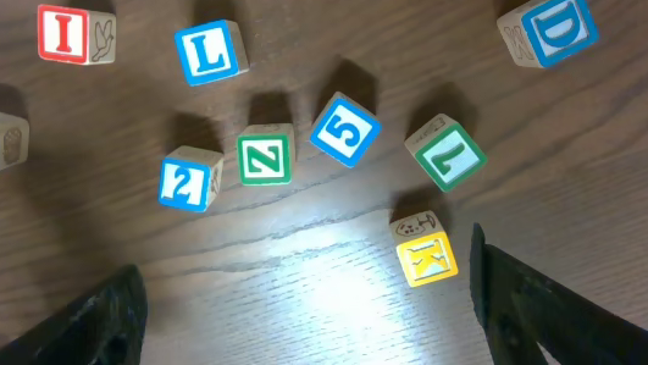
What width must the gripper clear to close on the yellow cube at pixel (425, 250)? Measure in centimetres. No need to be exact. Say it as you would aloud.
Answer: Three centimetres.
